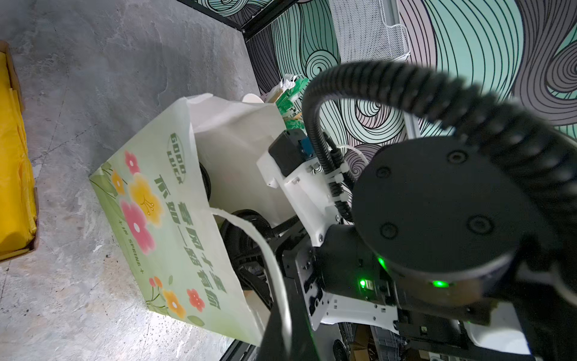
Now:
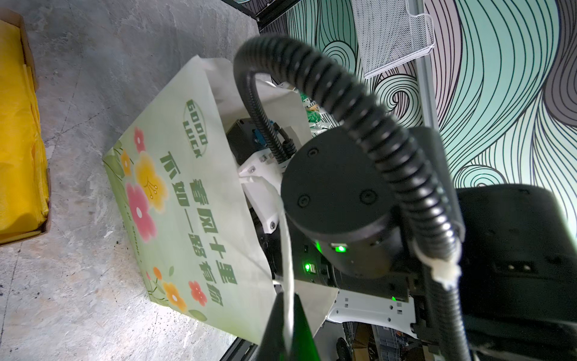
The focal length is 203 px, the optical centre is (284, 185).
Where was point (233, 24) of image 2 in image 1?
[218, 37]
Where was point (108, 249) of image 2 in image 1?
[98, 263]
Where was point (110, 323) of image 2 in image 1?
[101, 337]
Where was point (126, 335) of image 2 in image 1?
[117, 348]
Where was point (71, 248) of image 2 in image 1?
[60, 263]
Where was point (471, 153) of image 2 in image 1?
hidden
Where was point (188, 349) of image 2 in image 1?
[181, 358]
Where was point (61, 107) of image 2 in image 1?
[48, 126]
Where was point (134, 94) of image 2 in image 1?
[121, 110]
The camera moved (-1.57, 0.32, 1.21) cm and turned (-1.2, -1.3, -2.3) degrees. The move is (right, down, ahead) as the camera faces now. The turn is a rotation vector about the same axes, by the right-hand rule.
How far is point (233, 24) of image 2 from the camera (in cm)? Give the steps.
In image 1: (218, 37)
Lens distortion: small, but non-square pixels can throw off triangulation
Depth: about 55.0 cm
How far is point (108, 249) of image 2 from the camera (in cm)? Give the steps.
In image 1: (98, 263)
Lens distortion: small
Corrected for the turn = (98, 263) rotated by (1.2, 1.3, 2.3) degrees = (105, 249)
Shift in x = 105 - 108 = -3 px, too small to triangulate
Depth: about 27.4 cm
